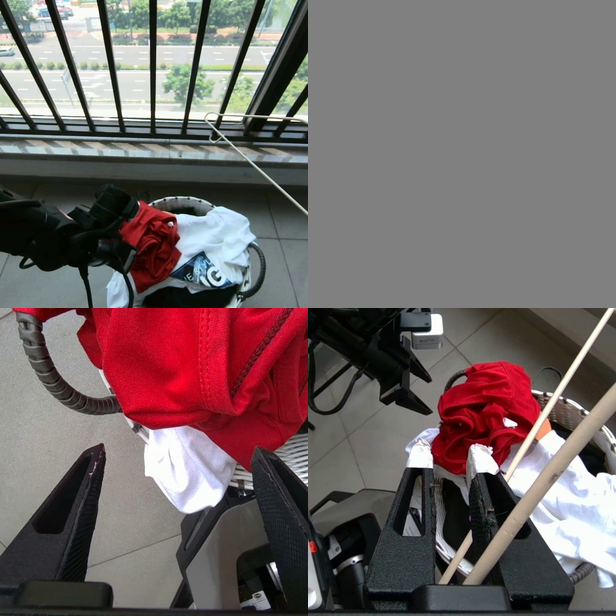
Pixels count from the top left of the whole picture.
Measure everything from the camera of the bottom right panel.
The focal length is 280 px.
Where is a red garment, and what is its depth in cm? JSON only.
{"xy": [484, 410], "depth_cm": 45.5}
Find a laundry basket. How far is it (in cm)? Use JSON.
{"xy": [613, 444], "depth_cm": 41.4}
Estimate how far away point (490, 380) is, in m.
0.485
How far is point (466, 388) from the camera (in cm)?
49.5
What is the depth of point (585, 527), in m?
0.379
